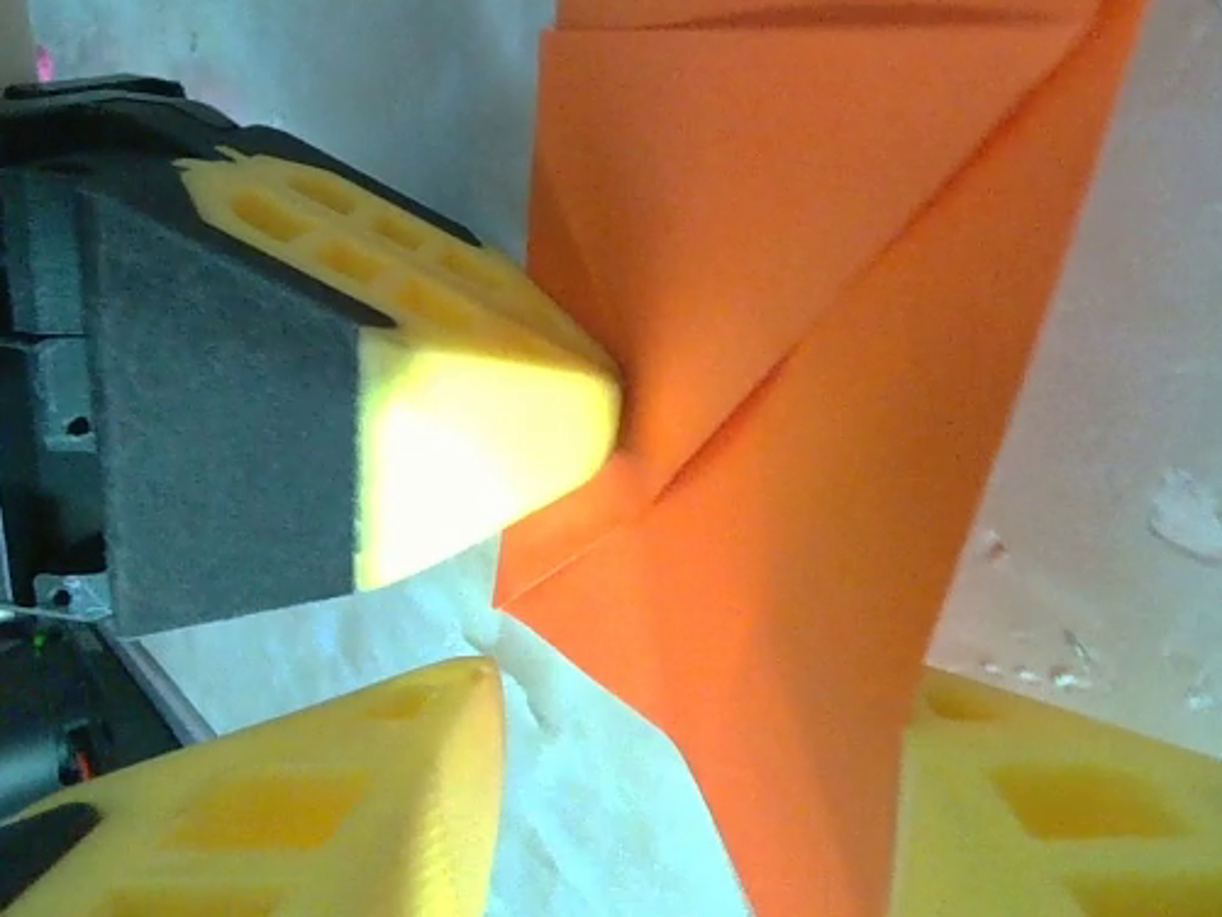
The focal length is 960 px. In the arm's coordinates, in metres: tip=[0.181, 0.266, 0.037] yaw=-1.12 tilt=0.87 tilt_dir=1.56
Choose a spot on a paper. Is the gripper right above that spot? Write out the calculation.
Paper: pixel (869, 237)
Spot straight below the gripper: (857, 626)
Error right in the image: about 0.001 m
Error up in the image: about 0.046 m
Image right, in the arm's axes = (cos(yaw), sin(yaw)) = (cos(-1.12), sin(-1.12)) = (0.436, -0.900)
Image up, in the arm's axes = (-sin(yaw), cos(yaw)) = (0.900, 0.436)
Move = error right * image right + error up * image up = 0.001 * (0.436, -0.900) + 0.046 * (0.900, 0.436) = (0.042, 0.019) m
New position = tip + move = (0.181, 0.266) + (0.042, 0.019) = (0.223, 0.285) m
Length of the move = sqrt(0.042^2 + 0.019^2) = 0.046 m
Lined up (within 0.02 m)? 0.046 >= 0.02, so no
